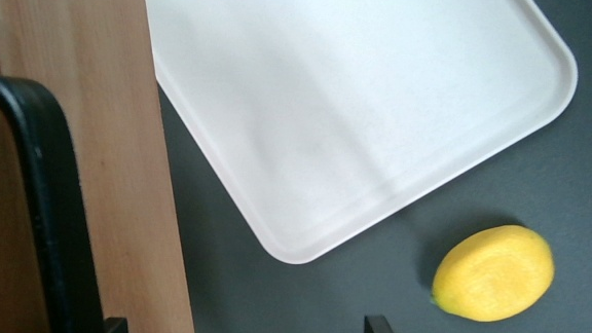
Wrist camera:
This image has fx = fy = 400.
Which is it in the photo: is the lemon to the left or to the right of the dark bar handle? right
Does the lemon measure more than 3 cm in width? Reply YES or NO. YES
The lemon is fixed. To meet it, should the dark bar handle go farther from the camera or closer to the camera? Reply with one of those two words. farther
